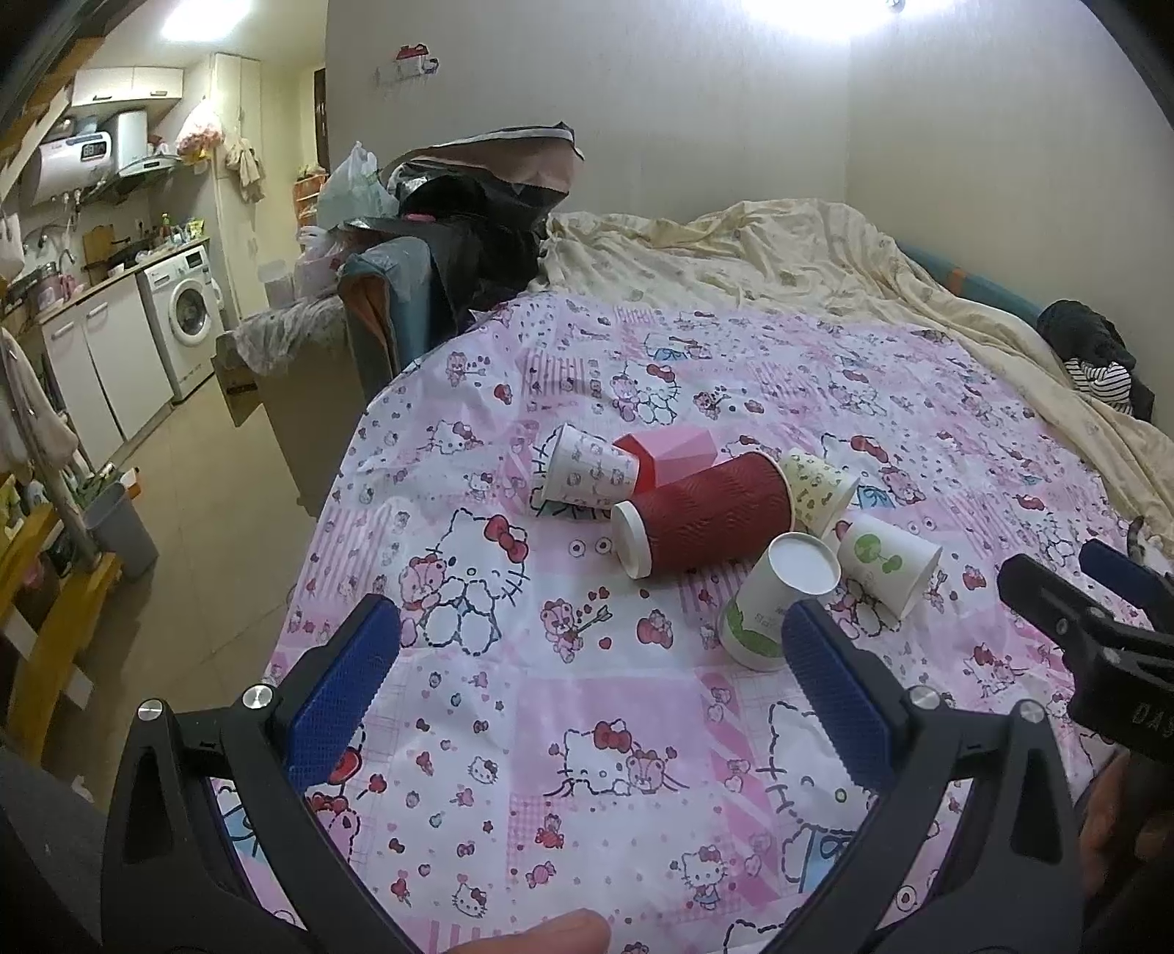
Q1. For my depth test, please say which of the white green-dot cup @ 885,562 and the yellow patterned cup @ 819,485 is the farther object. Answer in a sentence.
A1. It would be the yellow patterned cup.

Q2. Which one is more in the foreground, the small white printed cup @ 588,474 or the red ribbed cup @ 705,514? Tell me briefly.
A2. The red ribbed cup.

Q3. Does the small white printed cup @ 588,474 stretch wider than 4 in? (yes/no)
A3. No

